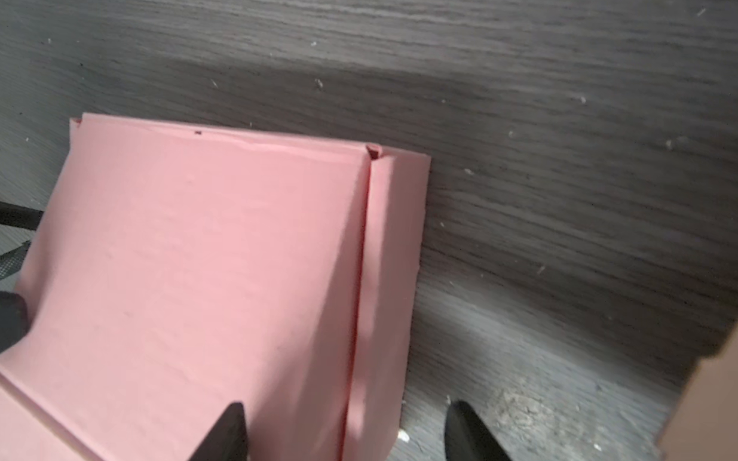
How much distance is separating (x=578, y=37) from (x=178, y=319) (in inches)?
5.52

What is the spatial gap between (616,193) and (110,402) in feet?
0.528

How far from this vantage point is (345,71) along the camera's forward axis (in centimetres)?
15.2

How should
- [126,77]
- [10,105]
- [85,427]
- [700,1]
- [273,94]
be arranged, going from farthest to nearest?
[10,105], [126,77], [273,94], [85,427], [700,1]

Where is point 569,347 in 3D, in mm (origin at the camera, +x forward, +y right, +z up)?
(129, 60, -33)

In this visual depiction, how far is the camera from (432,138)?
0.139 metres

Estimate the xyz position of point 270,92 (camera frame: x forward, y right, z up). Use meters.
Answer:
(0.169, -0.044, 0.056)

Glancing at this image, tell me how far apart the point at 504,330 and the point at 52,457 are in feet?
0.490

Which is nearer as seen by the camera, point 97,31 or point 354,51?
point 354,51

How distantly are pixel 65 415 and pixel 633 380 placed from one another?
0.175 m

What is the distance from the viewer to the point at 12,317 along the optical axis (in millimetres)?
140

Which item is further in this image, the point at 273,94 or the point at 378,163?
the point at 273,94

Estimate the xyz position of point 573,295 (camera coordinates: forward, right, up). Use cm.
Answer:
(12.7, 6.1, -1.8)

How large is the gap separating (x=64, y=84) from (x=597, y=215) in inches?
12.01

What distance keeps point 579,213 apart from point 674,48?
0.154 ft

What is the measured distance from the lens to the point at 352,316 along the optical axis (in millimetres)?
110

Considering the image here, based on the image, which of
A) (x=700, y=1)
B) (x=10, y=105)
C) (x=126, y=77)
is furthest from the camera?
(x=10, y=105)

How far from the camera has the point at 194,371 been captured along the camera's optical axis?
112mm

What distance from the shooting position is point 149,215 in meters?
0.132

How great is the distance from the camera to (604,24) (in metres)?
0.112

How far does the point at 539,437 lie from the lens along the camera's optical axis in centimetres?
13.7

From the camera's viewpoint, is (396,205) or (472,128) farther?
(472,128)

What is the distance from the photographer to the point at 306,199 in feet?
0.351
